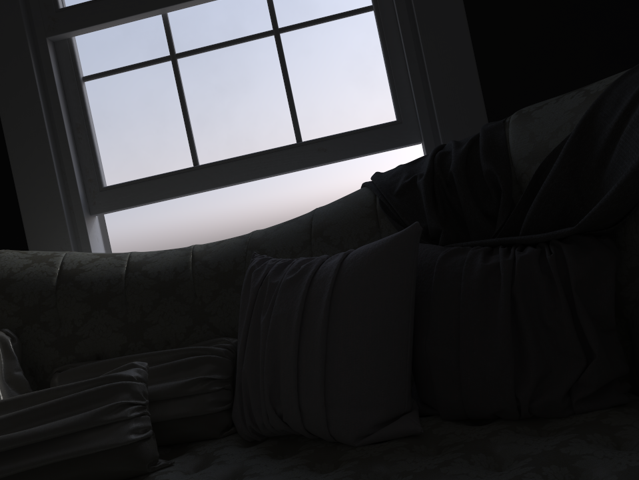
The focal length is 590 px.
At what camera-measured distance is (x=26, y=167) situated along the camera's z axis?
2.35 meters

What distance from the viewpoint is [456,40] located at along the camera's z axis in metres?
2.17

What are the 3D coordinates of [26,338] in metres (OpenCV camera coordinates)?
(-0.85, 0.29, 1.73)

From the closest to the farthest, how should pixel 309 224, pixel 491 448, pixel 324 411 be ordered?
1. pixel 491 448
2. pixel 324 411
3. pixel 309 224

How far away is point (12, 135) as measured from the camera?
2.36 metres

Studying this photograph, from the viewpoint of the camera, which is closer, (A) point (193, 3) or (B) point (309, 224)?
(B) point (309, 224)

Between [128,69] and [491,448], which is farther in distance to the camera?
[128,69]

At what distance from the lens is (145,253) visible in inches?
75.2

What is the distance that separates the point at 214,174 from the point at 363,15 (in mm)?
850

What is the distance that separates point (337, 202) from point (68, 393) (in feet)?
2.98

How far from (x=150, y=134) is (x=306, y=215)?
0.93 meters

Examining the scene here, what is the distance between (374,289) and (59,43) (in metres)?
1.86

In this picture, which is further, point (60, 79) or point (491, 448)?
point (60, 79)

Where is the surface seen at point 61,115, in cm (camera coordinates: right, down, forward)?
(-102, -50, 236)

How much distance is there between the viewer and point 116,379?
1.41 m

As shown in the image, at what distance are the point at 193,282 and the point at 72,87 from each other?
1.17 m

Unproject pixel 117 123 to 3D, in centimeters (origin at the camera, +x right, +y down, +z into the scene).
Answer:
(-82, -48, 242)

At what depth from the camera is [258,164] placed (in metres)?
2.34

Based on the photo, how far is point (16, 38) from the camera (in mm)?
2346

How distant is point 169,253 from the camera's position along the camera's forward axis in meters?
1.88

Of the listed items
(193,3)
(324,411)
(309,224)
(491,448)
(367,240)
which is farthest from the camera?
(193,3)

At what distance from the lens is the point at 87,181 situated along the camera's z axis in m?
2.41

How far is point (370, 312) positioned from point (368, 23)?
1.44 metres
